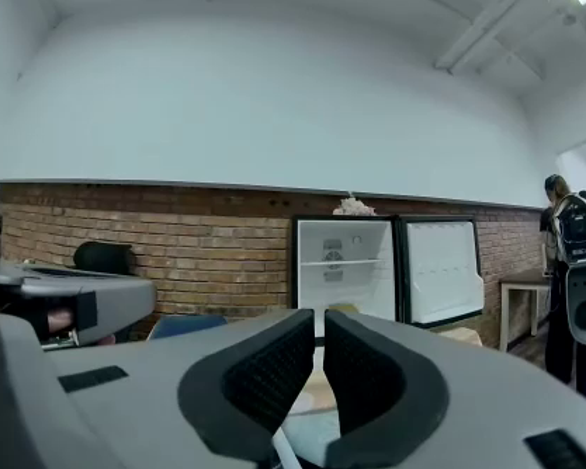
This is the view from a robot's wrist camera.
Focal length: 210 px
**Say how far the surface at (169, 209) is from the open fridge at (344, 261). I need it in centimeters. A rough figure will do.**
About 100 cm, straight-line.

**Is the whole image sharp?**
No, it looks somewhat soft, and the nearby gripper parts are blurry.

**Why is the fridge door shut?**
It isn't shut; it's wide open.

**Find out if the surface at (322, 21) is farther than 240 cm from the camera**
no

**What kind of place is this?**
It is an indoor room with a brick lower wall and a plain white upper wall.

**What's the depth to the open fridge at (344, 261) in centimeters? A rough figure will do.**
Maybe 100 cm.

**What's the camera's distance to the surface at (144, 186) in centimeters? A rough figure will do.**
The depth is 113 cm.

